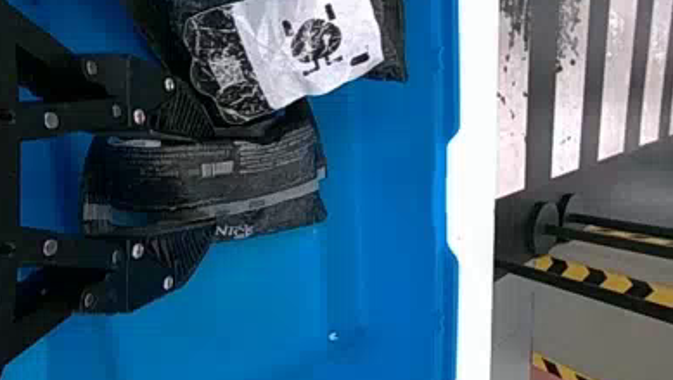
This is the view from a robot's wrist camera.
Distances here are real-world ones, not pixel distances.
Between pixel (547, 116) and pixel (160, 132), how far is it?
2.38 metres

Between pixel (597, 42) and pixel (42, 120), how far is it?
3.06 metres

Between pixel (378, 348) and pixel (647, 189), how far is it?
4.43 metres

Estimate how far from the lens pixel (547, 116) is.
2.11 metres

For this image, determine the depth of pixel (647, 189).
3.58 metres

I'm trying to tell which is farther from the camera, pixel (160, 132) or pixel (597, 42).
pixel (597, 42)

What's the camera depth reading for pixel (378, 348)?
0.30 metres

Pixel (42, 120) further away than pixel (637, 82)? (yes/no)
no

